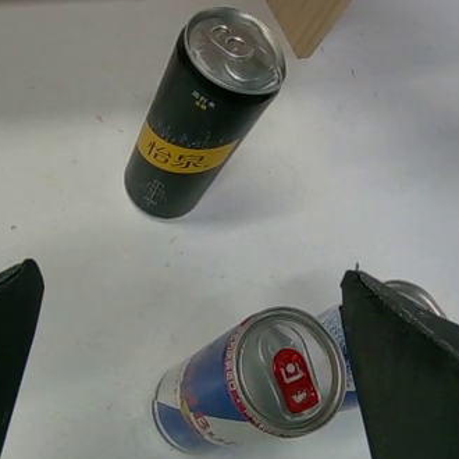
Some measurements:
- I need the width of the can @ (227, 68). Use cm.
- 5.2 centimeters
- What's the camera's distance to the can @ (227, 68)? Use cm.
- 26.3 centimeters
